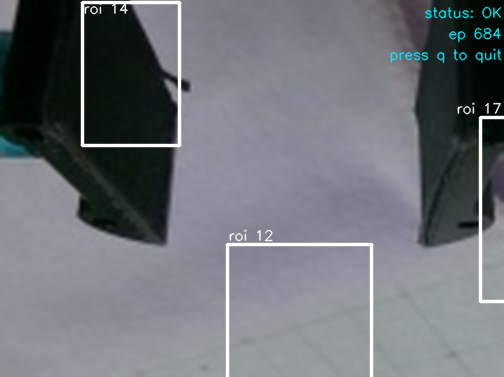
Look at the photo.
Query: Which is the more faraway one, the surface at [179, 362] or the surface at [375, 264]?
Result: The surface at [179, 362]
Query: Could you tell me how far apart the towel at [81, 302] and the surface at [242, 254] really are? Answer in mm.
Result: About 74 millimetres
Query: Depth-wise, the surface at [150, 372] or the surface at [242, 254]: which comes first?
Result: The surface at [242, 254]
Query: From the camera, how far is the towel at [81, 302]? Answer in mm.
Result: About 235 millimetres
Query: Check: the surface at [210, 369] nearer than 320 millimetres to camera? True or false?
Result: True
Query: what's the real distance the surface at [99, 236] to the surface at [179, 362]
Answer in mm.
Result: About 56 millimetres
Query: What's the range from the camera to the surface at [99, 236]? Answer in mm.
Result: About 211 millimetres
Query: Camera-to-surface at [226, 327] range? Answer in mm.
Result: About 210 millimetres
